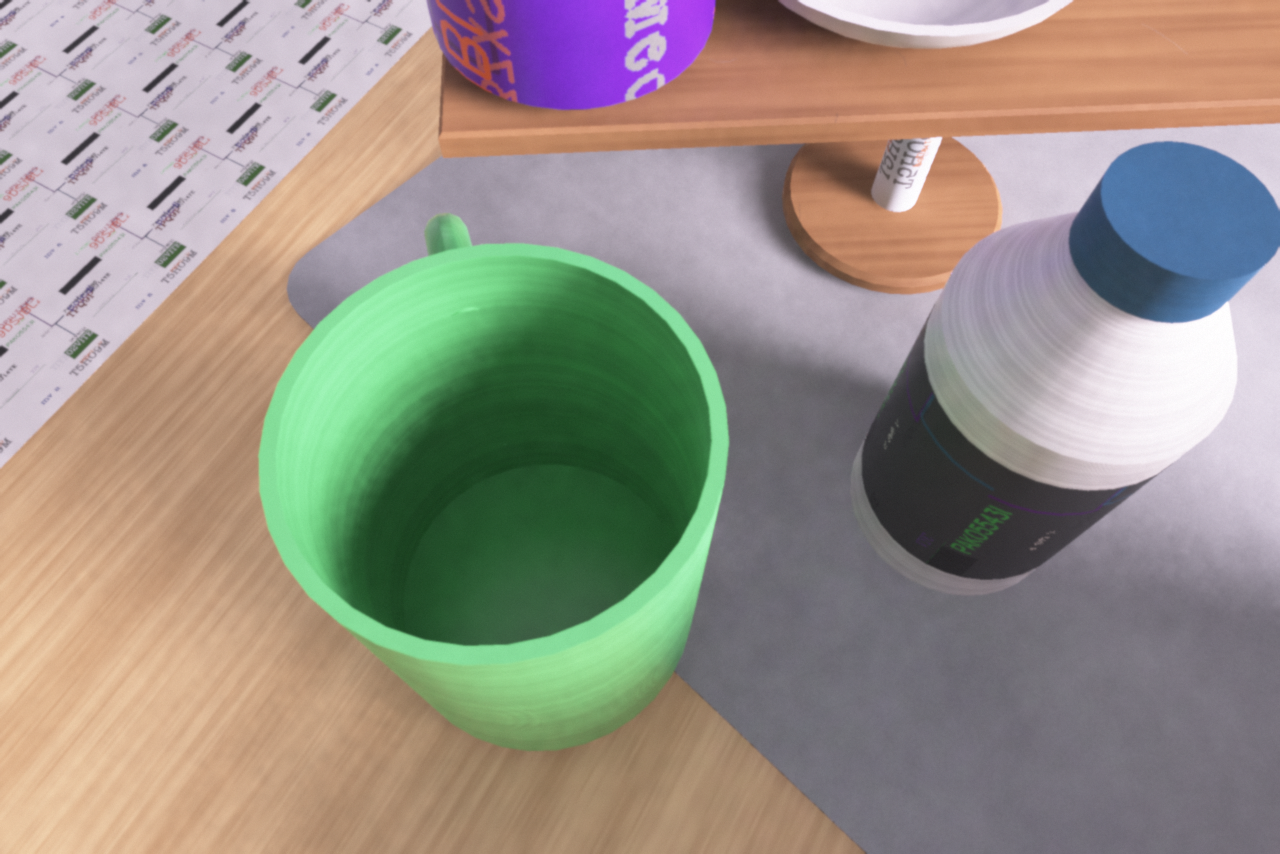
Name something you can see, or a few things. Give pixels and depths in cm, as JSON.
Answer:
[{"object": "bottle", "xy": [1064, 370], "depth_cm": 17.1}]

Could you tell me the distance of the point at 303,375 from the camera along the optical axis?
168 millimetres

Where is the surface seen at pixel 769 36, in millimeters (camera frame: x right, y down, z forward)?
(31, -94, 218)

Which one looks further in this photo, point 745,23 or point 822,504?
point 822,504

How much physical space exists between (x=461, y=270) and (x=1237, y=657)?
0.757 ft

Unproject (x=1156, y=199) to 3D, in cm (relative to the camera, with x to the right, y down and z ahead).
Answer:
(8.8, -3.9, 15.5)

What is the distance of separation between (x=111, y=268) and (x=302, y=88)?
14.49 inches

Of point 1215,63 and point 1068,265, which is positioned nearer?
point 1068,265

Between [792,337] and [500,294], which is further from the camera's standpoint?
[792,337]

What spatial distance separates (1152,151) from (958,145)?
0.171 metres

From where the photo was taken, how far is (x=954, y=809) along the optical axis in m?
0.231

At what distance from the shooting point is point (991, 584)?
248 mm

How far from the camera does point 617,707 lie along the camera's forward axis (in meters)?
0.212

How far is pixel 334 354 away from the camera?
6.93 inches

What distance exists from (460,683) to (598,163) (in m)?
0.219

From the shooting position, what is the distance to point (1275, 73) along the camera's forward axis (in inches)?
8.42

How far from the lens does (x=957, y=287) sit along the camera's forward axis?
0.191 m

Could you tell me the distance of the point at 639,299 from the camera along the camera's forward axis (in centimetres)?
17.6
